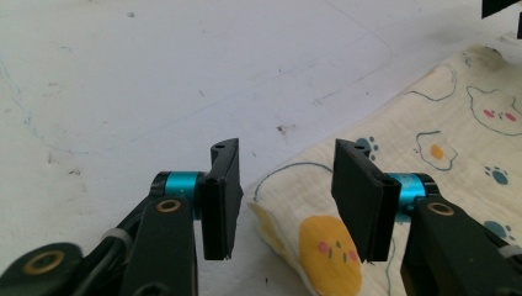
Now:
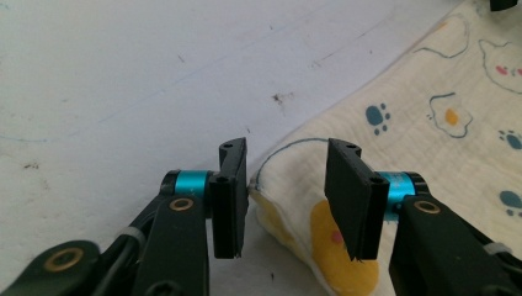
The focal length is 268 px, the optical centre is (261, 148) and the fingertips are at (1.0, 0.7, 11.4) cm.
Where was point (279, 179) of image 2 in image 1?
[275, 193]
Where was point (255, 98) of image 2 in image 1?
[262, 127]
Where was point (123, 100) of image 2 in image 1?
[151, 124]
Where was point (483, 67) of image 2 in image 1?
[470, 110]
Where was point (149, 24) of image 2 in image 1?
[178, 64]
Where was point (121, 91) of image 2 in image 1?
[150, 117]
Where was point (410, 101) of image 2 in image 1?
[397, 136]
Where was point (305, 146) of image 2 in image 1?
[301, 168]
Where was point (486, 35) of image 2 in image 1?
[474, 82]
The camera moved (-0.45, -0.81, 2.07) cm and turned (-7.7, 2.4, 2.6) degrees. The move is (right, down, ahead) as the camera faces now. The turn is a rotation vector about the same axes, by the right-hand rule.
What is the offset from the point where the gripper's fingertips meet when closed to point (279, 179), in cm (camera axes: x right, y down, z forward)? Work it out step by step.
Match in image 1: (275, 193)
Lens distortion: small
Corrected for the turn = (275, 193) rotated by (7.7, -2.4, -2.6) degrees = (265, 156)
Disparity in y = 156 - 179 = -23 px
Pixels from centre = 156 - 148 = 8 px
Depth = (focal length * move down - pixels from centre * move ahead) / disparity = (268 * (-0.81) - 8 * 2.07) / (-23) = (-217.08 - 16.56) / (-23) = -233.64 / (-23) = 10.2 cm
Right of the camera = (x - centre x) * depth / focal length = (279 - 261) * 10.2 / 268 = 0.7 cm
Down from the camera = (y - centre y) * depth / focal length = (179 - 148) * 10.2 / 268 = 1.2 cm
From the fingertips = (right, down, depth) - fingertips = (0.7, 1.2, 10.2) - (1.0, 0.7, 11.4) = (-0.3, 0.5, -1.2) cm
Would the fingertips close on that exact spot? yes
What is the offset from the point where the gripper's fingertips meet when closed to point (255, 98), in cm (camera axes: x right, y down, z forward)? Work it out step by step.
Match in image 1: (262, 127)
Lens distortion: small
Corrected for the turn = (262, 127) rotated by (7.7, -2.4, -2.6) degrees = (249, 90)
Disparity in y = 90 - 98 = -8 px, too small to triangulate
Depth ≈ 14.4 cm
Right of the camera = (x - centre x) * depth / focal length = (255 - 261) * 14.4 / 268 = -0.3 cm
Down from the camera = (y - centre y) * depth / focal length = (98 - 148) * 14.4 / 268 = -2.7 cm
From the fingertips = (right, down, depth) - fingertips = (-0.3, -2.7, 14.4) - (1.0, 0.7, 11.4) = (-1.3, -3.4, 3.0) cm
Would the fingertips close on that exact spot? no
